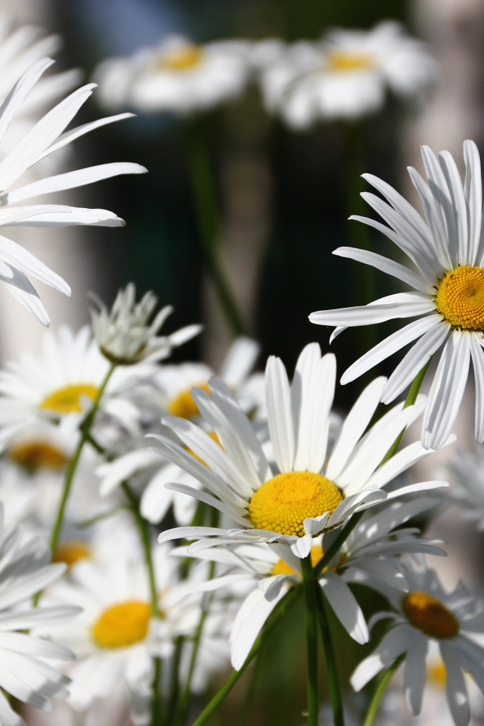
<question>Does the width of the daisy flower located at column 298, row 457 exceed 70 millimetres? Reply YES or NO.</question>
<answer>NO.</answer>
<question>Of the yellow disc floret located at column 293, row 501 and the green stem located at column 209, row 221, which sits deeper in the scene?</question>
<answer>The green stem is further away.</answer>
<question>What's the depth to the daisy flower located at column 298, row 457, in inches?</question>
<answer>I'd estimate 11.0 inches.</answer>
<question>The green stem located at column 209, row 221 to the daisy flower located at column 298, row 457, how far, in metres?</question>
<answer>~0.333 metres</answer>
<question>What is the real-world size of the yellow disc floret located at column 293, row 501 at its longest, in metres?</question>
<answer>0.020 metres.</answer>
